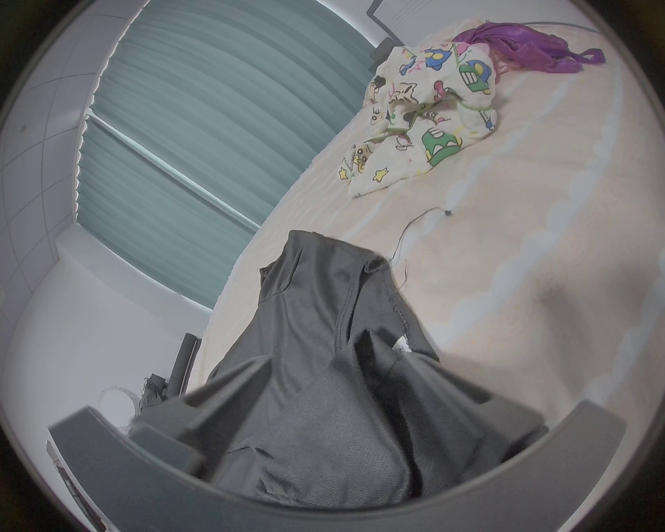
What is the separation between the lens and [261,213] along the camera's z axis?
153.2cm

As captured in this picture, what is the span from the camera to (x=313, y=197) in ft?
1.512

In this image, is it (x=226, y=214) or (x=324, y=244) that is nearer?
(x=324, y=244)

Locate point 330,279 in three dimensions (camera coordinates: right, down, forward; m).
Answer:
(-0.002, 0.014, 0.184)

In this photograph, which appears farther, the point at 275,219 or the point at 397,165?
the point at 275,219

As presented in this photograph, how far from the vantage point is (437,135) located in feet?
0.468

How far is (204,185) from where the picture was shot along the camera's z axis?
1281 millimetres

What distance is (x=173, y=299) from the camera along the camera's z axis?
6.199ft

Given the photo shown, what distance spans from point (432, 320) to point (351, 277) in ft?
0.261

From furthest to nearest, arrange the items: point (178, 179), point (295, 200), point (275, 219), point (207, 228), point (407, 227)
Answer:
point (207, 228), point (178, 179), point (275, 219), point (295, 200), point (407, 227)

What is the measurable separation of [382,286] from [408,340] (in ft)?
0.162

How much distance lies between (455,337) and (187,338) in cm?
263.4

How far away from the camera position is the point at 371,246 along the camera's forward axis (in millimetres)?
178

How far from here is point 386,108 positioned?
0.215 metres

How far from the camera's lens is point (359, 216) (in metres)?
0.224

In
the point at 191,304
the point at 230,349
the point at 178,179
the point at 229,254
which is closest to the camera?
the point at 230,349

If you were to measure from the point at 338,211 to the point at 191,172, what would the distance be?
5.510 feet

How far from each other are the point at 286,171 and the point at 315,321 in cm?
147.6

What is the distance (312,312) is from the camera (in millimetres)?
185

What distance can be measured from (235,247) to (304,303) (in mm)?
1797

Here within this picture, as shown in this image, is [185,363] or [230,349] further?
[185,363]

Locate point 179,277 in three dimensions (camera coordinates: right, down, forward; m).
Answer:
(-1.894, 0.147, 1.814)

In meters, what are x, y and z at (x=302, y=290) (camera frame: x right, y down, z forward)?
(-0.039, 0.031, 0.232)
